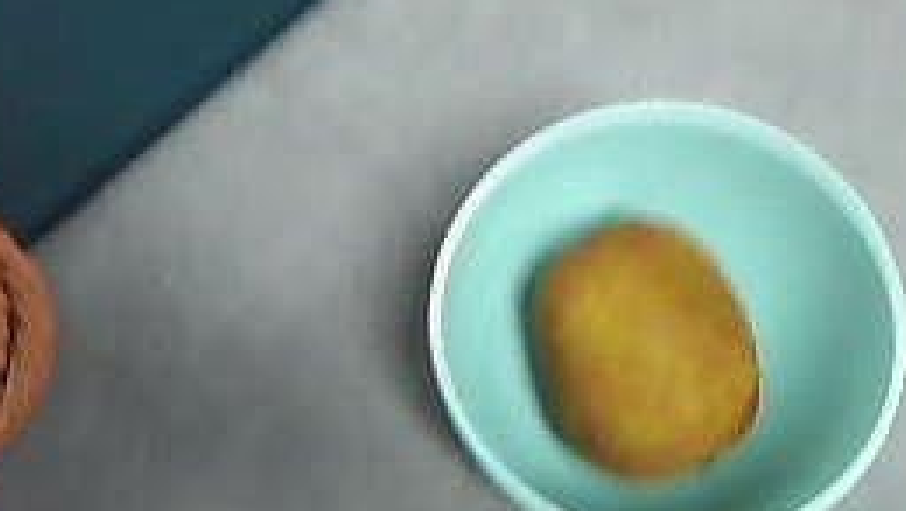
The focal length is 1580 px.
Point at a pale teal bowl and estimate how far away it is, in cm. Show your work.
Location: (792, 229)
Edges: (432, 330), (904, 330)
Span in the image = 904 - 432 = 472 px
Real span ~ 12.0 cm
Depth = focal length * real span / span in the image = 1580 * 12.0 / 472 = 40.2 cm
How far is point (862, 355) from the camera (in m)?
0.41
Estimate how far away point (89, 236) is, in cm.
45.3
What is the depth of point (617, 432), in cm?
40.6
